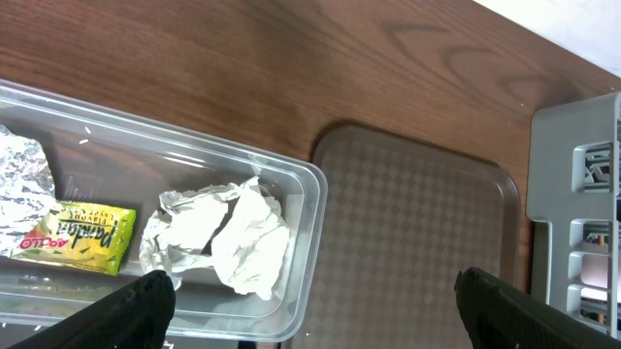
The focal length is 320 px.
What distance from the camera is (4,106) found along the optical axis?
0.25 m

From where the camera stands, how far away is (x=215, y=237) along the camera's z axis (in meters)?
0.28

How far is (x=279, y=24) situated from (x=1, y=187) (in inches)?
11.59

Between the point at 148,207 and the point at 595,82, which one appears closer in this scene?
the point at 148,207

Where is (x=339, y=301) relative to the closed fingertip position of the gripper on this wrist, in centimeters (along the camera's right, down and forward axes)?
(2.9, 10.3, 24.7)

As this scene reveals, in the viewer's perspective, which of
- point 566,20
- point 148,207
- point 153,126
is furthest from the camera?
point 566,20

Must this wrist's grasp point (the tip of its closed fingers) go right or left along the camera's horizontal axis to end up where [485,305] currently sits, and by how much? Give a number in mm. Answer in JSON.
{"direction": "right", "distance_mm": 46}

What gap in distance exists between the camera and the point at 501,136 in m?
0.45

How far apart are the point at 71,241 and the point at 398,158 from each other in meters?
0.34

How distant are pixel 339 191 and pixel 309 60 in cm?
15.4

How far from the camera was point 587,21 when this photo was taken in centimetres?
46.3

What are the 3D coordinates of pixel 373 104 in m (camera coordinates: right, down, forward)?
(0.073, -0.086, 0.383)

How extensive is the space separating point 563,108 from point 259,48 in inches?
16.82

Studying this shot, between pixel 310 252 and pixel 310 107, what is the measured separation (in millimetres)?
178

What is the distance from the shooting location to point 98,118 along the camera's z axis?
8.00 inches

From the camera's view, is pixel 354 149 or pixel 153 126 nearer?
pixel 153 126

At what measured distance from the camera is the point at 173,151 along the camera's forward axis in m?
0.30

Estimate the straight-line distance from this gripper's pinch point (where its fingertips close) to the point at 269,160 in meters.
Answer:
0.15

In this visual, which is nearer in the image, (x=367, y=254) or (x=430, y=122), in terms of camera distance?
(x=367, y=254)

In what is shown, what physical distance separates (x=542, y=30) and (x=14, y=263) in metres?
0.71

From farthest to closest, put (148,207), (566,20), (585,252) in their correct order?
(566,20)
(585,252)
(148,207)

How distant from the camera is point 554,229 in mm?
409

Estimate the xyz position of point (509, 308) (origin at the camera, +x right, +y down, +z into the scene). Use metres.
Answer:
(0.045, 0.031, 0.072)

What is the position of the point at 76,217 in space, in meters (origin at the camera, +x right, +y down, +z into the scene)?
(-0.200, 0.036, 0.263)

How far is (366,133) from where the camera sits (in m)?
0.37

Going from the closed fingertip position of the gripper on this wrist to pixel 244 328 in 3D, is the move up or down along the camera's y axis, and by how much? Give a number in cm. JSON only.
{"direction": "down", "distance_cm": 7.6}

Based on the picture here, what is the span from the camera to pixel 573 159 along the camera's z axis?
406 millimetres
